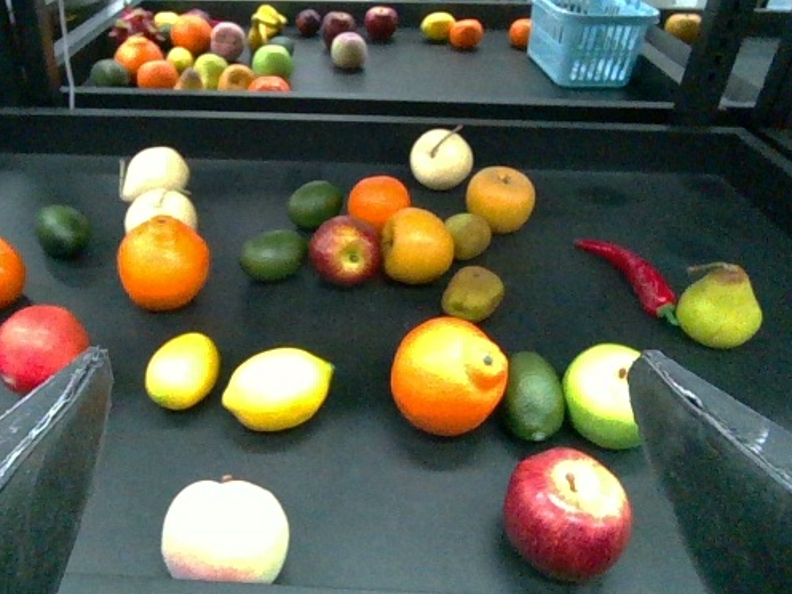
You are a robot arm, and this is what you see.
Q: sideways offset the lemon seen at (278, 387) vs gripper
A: Should be 3.8 centimetres left.
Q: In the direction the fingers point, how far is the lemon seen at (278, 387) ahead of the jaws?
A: Estimated 31.4 centimetres.
